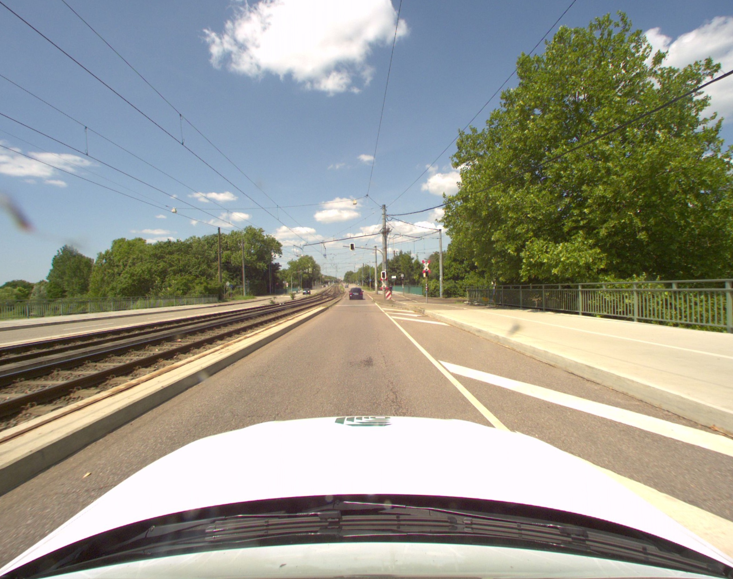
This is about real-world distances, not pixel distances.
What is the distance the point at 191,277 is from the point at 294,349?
44.9 meters

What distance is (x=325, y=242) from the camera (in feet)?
138

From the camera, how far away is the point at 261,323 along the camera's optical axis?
14.0m

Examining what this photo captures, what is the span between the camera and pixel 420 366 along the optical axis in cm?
668

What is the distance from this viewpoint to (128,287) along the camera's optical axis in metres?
45.4

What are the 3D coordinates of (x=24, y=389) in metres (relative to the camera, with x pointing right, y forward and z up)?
(-5.14, 4.97, -1.49)

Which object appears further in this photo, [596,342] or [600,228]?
[600,228]

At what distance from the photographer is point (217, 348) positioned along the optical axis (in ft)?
25.9

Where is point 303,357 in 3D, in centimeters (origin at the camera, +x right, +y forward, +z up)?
(-145, 772, -152)

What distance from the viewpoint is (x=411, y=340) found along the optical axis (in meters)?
9.98

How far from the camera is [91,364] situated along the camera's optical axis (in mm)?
6646

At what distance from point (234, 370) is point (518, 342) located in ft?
21.2

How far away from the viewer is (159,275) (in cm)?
4981

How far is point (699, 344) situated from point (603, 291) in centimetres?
693

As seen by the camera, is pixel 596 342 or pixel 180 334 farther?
pixel 180 334

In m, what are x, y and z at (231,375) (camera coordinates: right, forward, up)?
(-2.44, 6.07, -1.53)

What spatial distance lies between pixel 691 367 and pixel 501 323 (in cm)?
647

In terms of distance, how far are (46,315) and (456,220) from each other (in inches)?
1089

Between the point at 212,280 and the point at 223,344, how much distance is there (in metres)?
52.8

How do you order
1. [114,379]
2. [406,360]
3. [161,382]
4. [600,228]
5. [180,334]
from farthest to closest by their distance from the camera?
[600,228]
[180,334]
[406,360]
[114,379]
[161,382]

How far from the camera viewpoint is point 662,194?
1331 cm

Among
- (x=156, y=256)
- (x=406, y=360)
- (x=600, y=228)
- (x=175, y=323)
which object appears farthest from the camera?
(x=156, y=256)

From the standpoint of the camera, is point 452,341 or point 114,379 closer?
point 114,379
